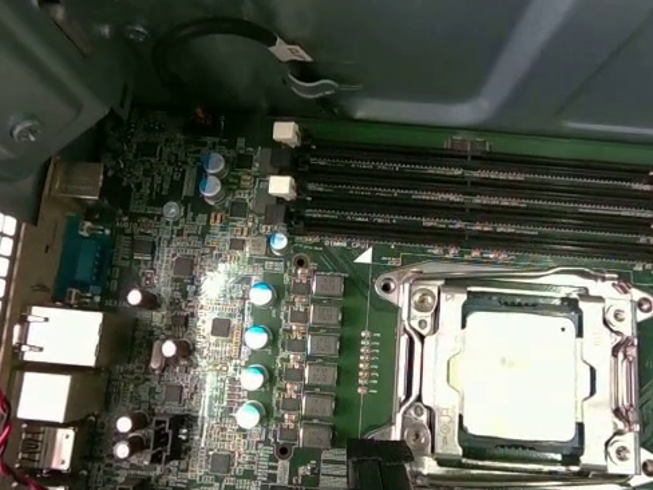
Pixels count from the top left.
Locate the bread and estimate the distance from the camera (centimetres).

I can't see the bread here.

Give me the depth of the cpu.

17.9 centimetres.

